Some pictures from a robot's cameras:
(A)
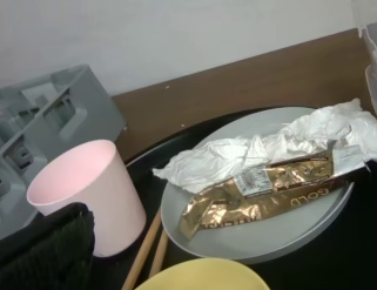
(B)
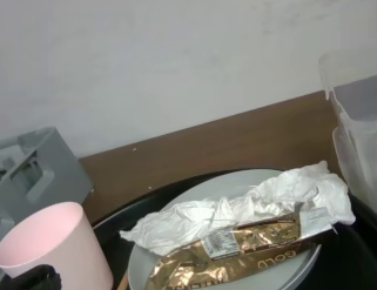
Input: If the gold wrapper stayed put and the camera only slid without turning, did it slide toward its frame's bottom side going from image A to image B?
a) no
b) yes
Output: a)
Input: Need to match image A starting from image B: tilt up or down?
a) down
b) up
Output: a)
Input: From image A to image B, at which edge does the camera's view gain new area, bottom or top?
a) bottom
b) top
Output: b)
